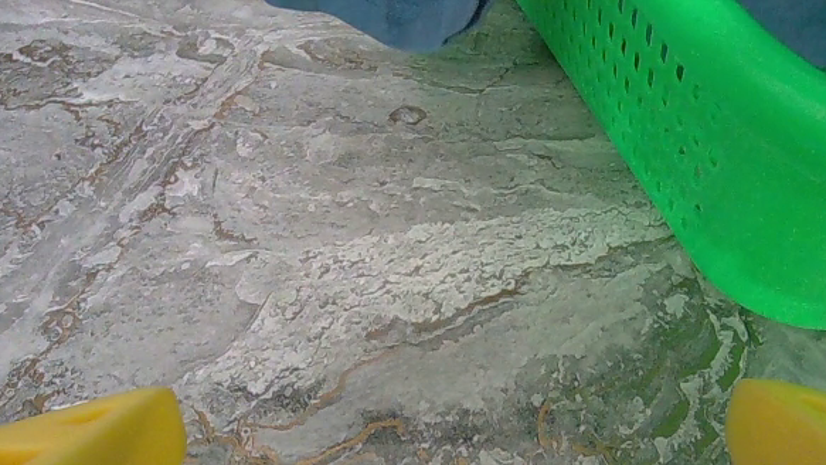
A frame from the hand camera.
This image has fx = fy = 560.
<question>Report the horizontal and vertical correction that brings the gripper in line with the green basket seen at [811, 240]. Measure in cm.</question>
<answer>right by 7.1 and up by 1.8</answer>
<question>What's the forward offset of the green basket from the fingertips along the tool axis? Measure in cm. Digits only.</question>
<answer>2.6</answer>
